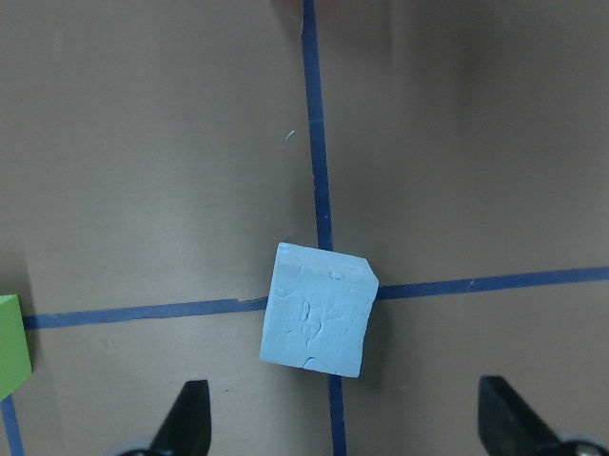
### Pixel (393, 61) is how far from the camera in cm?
28.4 cm

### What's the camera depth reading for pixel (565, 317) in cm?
31.7 cm

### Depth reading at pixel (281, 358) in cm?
25.3 cm

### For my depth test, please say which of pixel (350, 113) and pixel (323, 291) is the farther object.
pixel (350, 113)

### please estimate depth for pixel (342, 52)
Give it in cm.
28.2 cm

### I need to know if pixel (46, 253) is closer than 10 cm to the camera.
no

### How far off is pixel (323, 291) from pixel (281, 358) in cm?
4.7 cm

